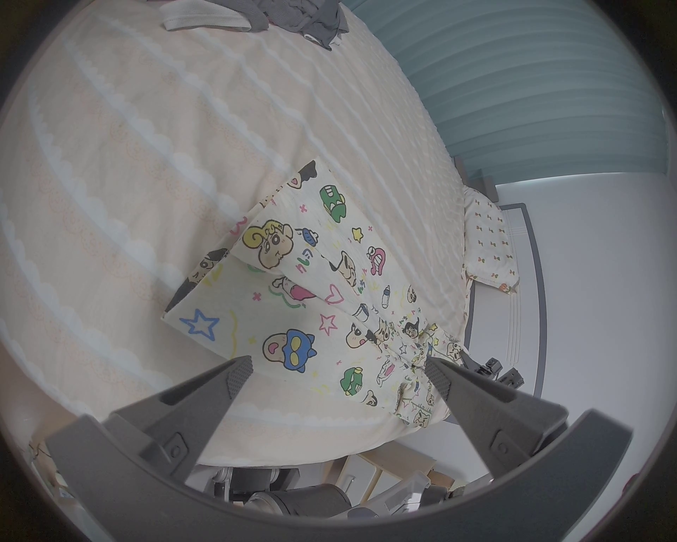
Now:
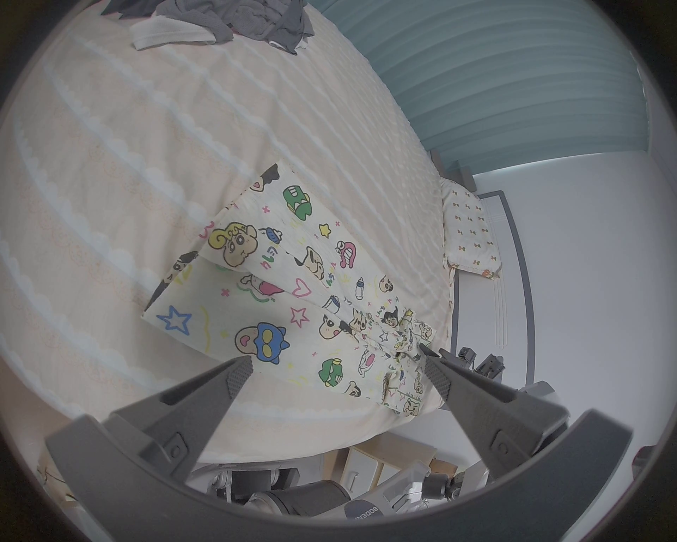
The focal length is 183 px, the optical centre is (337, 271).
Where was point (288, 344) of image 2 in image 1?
[315, 352]
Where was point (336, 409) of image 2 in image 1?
[352, 417]
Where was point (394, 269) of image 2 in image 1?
[418, 277]
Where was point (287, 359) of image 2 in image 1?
[312, 367]
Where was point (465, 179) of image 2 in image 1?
[487, 189]
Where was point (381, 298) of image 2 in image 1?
[405, 308]
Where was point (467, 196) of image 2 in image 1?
[489, 206]
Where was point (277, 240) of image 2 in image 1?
[313, 243]
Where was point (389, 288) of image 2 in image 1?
[413, 298]
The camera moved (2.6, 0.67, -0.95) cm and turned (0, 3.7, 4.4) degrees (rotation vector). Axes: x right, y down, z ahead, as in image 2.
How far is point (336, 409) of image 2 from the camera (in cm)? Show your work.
In image 1: (352, 417)
Lens distortion: too large to triangulate
Estimated depth ≈ 24.6 cm
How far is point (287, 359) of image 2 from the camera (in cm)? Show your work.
In image 1: (312, 367)
Lens distortion: too large to triangulate
Estimated depth ≈ 18.7 cm
